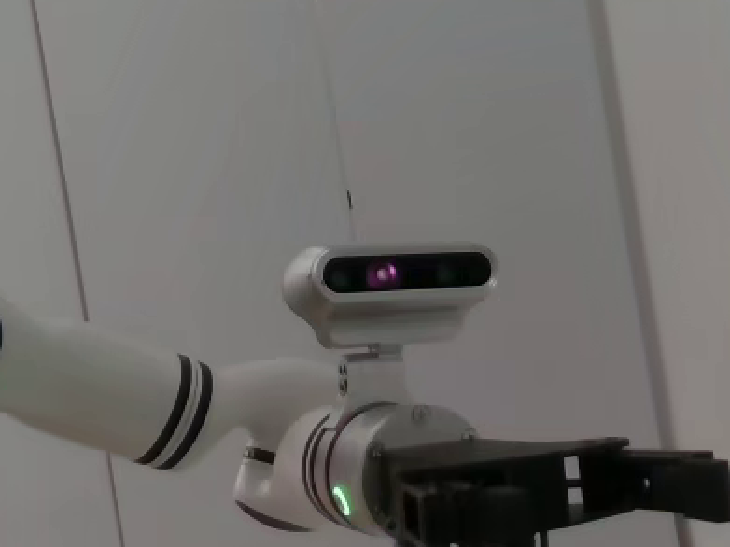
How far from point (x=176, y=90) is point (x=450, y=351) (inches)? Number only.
18.9
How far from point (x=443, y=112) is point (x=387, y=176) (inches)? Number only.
4.2
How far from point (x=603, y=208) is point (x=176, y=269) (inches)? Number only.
21.5
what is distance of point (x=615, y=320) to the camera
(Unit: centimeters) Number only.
140.2
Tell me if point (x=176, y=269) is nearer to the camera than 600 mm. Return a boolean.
false
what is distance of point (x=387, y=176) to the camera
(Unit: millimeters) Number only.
1428
